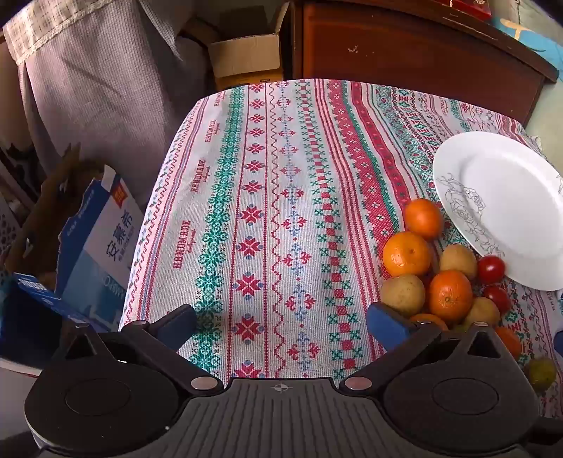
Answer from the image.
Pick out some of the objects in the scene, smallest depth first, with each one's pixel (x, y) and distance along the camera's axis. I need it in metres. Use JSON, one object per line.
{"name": "brown potato", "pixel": [483, 309], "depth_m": 0.127}
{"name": "brown potato", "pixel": [405, 294], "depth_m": 0.134}
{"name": "red cherry tomato", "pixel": [496, 294], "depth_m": 0.138}
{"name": "brown potato", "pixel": [459, 257], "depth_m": 0.147}
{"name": "red cherry tomato", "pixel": [491, 269], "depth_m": 0.148}
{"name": "patterned tablecloth", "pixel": [272, 209], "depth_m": 0.198}
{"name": "blue white cardboard box", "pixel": [97, 243], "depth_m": 0.332}
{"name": "brown cardboard box", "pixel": [241, 60], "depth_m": 0.374}

